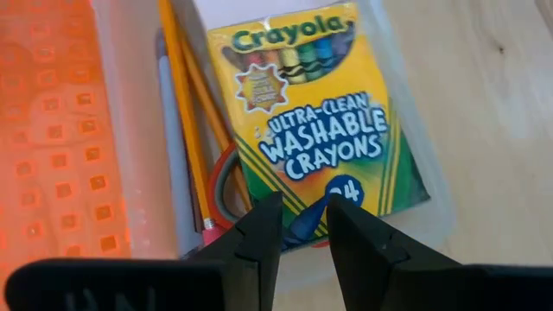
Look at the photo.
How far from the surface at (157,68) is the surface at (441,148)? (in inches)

approx. 6.6 in

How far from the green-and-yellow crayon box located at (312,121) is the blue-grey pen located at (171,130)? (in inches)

approx. 3.2 in

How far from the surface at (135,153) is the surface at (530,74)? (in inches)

approx. 8.8 in

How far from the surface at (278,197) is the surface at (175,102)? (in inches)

approx. 3.7 in

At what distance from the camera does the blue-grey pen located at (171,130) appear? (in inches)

approx. 6.0 in

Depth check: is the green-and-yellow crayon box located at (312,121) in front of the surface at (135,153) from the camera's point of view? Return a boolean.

true

